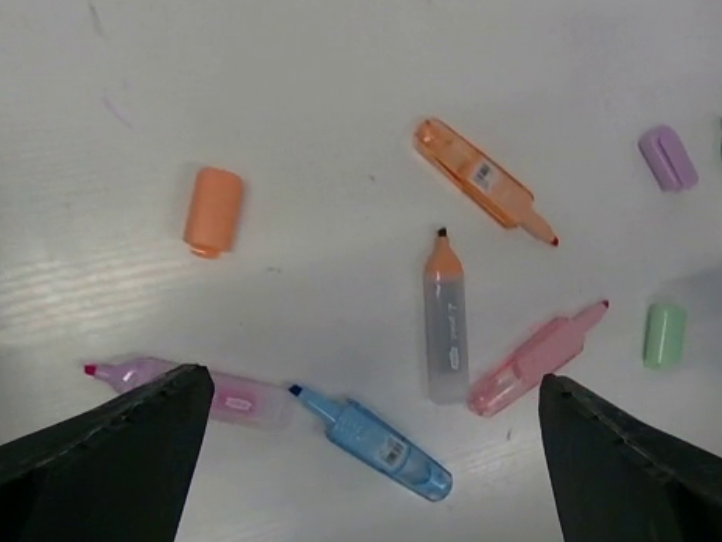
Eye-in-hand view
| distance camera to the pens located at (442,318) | 14.0 inches |
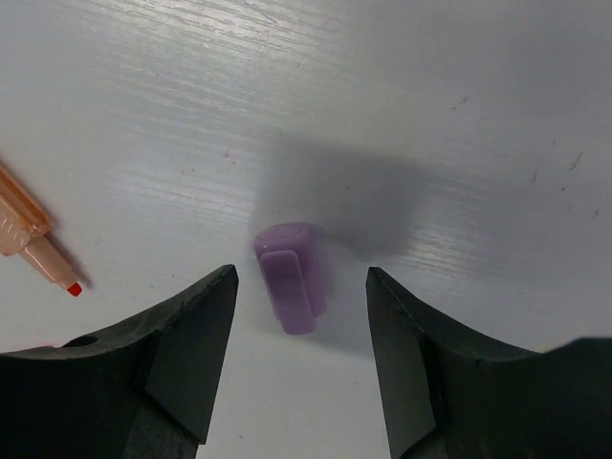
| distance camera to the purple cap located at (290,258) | 5.6 inches |
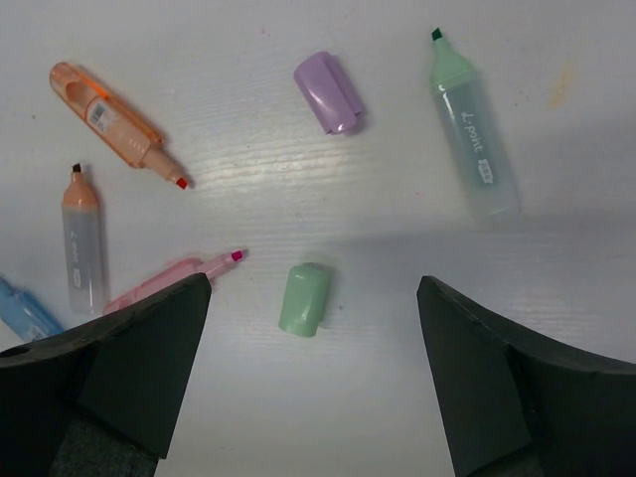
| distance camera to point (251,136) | 9.3 inches |
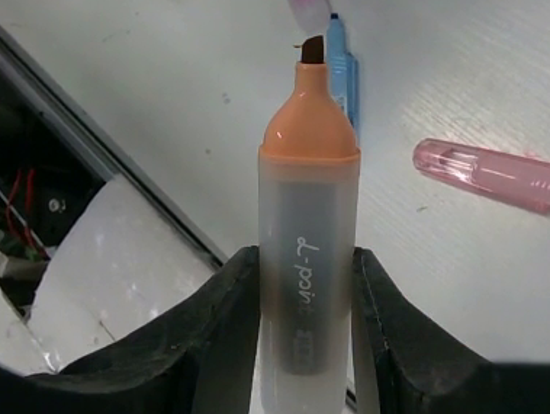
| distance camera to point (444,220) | 13.0 inches |
